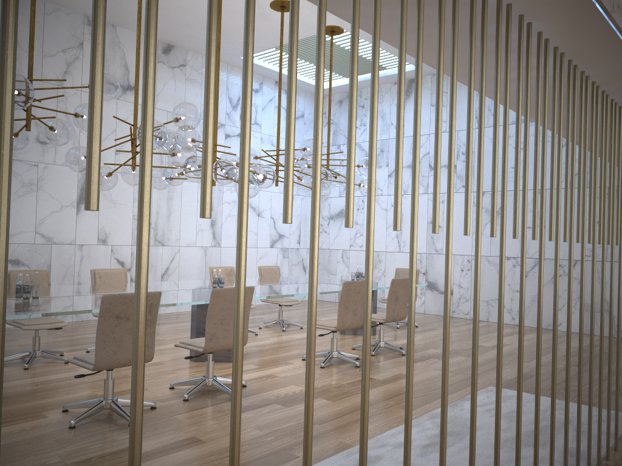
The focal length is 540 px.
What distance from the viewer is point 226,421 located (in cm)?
420

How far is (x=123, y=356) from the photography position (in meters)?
4.08

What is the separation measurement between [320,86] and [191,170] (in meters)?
4.42

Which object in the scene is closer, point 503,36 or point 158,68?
point 503,36

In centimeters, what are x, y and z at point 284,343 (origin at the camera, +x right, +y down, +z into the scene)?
(-36, 153, 744)

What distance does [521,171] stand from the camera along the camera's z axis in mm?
9978

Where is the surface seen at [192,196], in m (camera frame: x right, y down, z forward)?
(-2.29, -0.70, 10.41)

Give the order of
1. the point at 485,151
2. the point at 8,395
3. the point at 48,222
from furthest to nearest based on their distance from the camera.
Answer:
the point at 485,151, the point at 48,222, the point at 8,395

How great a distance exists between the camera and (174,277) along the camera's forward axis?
33.2ft

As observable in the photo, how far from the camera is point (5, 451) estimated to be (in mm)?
3495

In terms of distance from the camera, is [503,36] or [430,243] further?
[430,243]

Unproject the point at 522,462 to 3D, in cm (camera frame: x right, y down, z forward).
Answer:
(139, 151, 354)

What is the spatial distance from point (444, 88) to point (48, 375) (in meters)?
8.98

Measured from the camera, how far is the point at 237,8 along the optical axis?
27.3 ft

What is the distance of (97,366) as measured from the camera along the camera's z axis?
13.0 ft

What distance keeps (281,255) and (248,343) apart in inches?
198

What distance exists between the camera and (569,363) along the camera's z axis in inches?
116

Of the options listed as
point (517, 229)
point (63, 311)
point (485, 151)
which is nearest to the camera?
point (517, 229)

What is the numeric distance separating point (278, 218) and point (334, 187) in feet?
5.46

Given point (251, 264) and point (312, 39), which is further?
point (251, 264)

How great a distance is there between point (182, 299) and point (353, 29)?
13.4 feet

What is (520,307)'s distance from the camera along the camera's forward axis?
2.42 metres

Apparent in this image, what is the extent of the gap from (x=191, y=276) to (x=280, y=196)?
2936 mm
